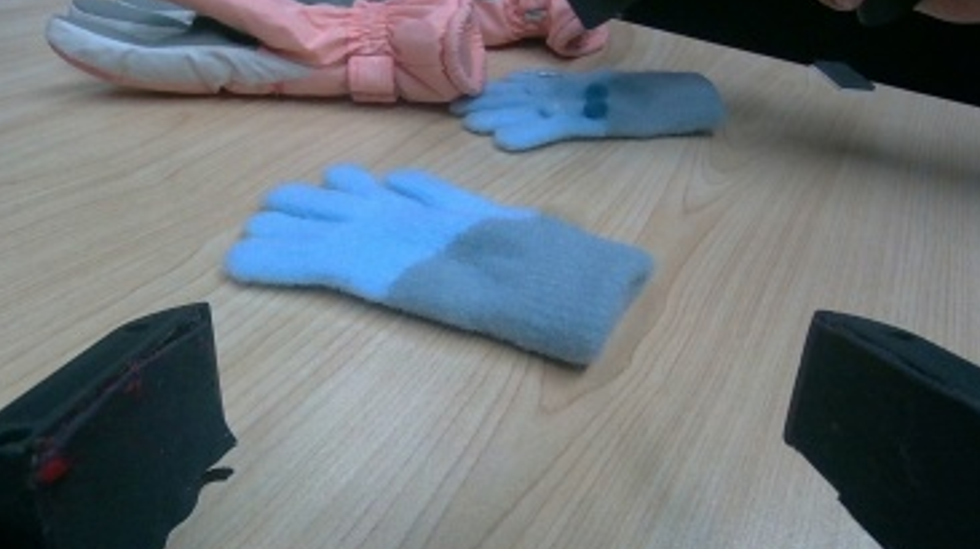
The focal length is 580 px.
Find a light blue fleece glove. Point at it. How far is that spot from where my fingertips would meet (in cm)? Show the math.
Where the fingertips would meet: pixel (499, 346), depth ≈ 11.4 cm
Light blue fleece glove: pixel (464, 261), depth ≈ 18.6 cm
Forward = object depth − fingertip depth = 18.6 − 11.4 = 7.2 cm
Right of the fingertips ≈ -0.5 cm
Down from the fingertips ≈ -2.3 cm
Straight-line distance = √(forward² + right² + down²) = √(7.2² + (-0.5)² + (-2.3)²) = 7.6 cm
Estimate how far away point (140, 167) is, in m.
0.240
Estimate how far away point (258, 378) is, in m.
0.161
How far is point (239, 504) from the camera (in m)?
0.133
